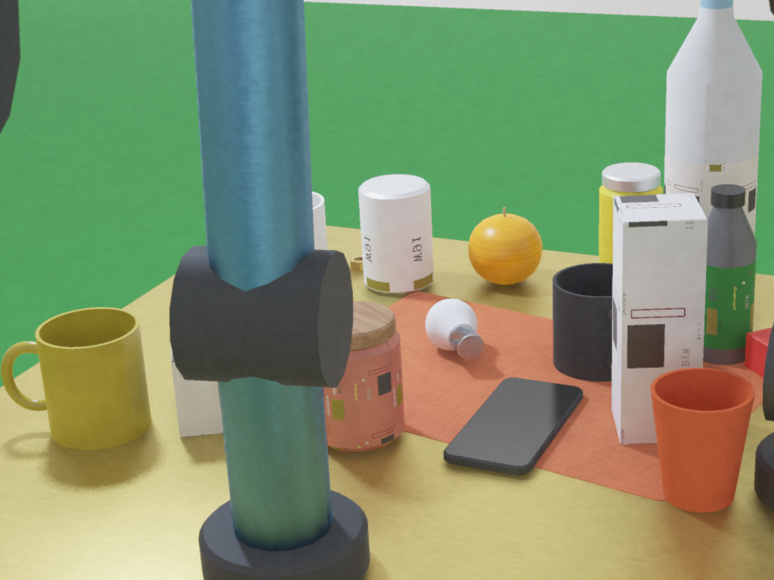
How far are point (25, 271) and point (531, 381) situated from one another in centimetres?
243.5

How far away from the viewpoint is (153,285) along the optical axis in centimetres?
337.6

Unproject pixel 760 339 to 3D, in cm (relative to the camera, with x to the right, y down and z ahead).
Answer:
(32.9, 4.4, 128.5)

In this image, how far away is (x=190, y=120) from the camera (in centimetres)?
471.4

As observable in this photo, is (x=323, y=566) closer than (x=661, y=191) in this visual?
Yes

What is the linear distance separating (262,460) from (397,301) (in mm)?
537

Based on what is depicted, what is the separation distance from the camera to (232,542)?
101.6 centimetres

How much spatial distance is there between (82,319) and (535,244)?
480mm

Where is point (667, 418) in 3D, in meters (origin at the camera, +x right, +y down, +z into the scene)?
(0.204, 0.093, 1.062)

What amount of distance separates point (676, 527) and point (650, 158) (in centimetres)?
310.7

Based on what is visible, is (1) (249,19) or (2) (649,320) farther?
(2) (649,320)

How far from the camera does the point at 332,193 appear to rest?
3.94m

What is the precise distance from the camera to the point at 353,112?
4707mm

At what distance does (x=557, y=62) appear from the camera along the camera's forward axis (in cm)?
519.5

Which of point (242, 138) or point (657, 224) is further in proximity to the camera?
point (657, 224)

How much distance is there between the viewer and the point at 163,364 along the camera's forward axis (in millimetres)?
1383

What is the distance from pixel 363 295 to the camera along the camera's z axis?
151.6 centimetres
